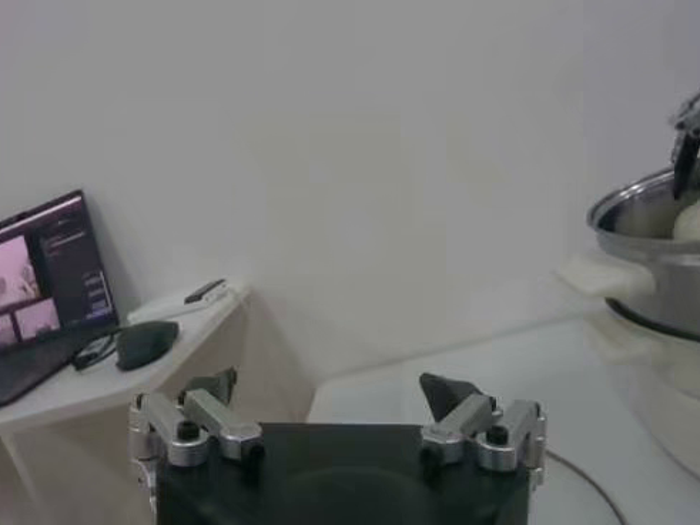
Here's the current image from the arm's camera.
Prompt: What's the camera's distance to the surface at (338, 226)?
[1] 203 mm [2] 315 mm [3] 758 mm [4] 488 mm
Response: 3

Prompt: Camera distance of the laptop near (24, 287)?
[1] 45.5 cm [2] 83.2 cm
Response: 2

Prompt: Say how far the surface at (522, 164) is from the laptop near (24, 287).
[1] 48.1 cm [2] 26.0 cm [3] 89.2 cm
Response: 3

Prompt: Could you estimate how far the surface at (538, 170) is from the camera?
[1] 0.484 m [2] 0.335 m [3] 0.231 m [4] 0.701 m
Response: 4

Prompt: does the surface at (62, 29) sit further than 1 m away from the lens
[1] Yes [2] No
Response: 2

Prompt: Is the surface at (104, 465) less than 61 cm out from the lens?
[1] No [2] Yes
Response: 1

